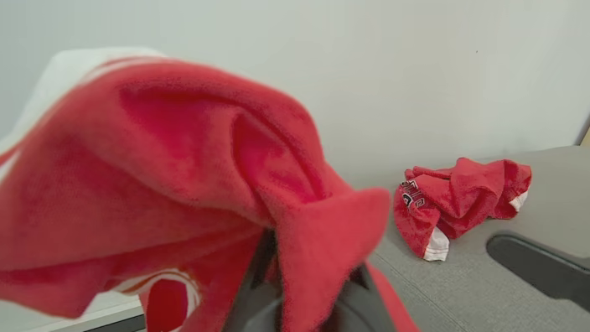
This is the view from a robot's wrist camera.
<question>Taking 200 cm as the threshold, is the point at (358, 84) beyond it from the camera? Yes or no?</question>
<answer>No</answer>
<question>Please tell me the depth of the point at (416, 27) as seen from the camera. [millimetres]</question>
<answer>Around 808 mm</answer>
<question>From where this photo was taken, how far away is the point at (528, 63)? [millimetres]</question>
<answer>Around 1089 mm</answer>
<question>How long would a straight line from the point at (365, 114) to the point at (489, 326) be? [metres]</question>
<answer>Around 0.493 m</answer>
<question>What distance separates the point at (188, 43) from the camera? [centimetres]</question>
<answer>Around 57.4 cm</answer>
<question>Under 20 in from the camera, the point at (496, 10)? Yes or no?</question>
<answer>No</answer>
